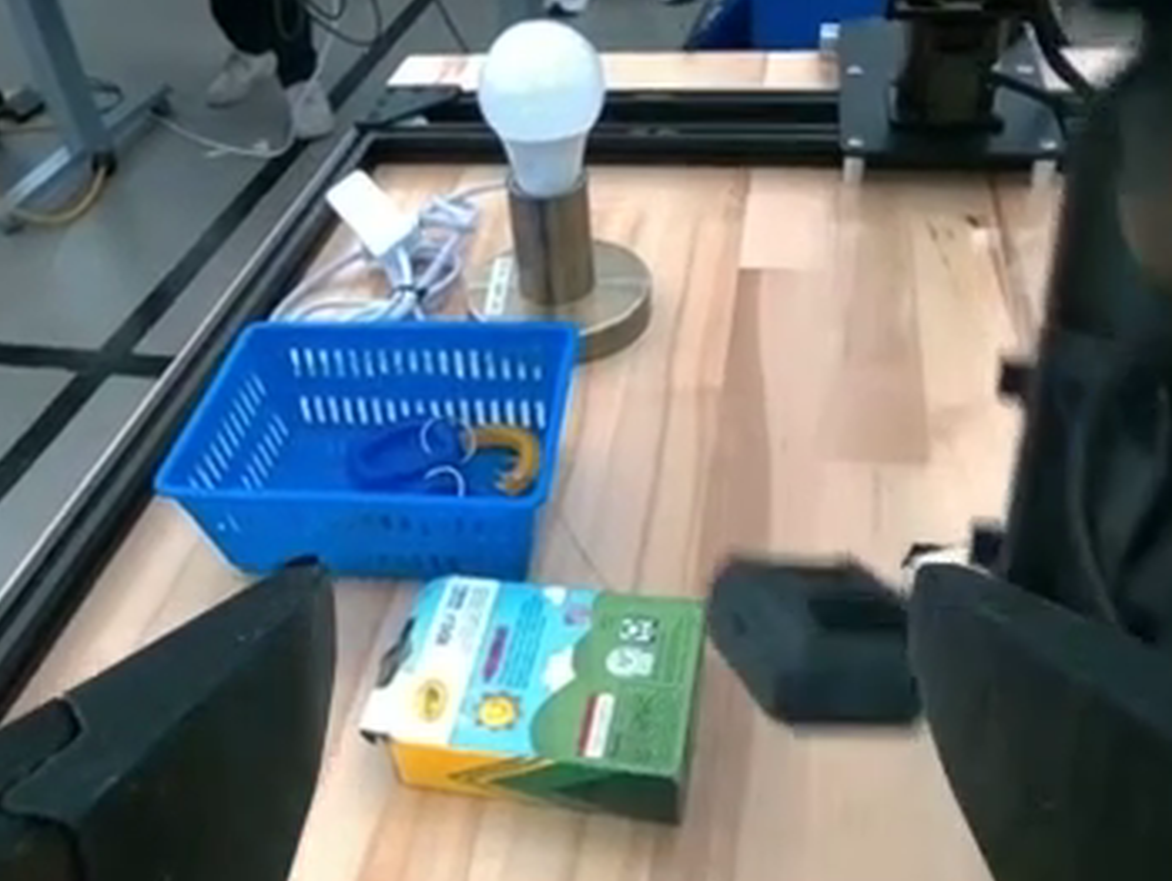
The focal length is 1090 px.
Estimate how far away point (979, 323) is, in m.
0.533
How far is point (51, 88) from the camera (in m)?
2.619
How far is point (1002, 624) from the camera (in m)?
0.090
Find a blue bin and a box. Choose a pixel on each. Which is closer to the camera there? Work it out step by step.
Blue bin: at (319, 383), depth ≈ 50.3 cm
Box: at (530, 705), depth ≈ 35.6 cm
Depths: 35.6 < 50.3
Closer to the camera: box
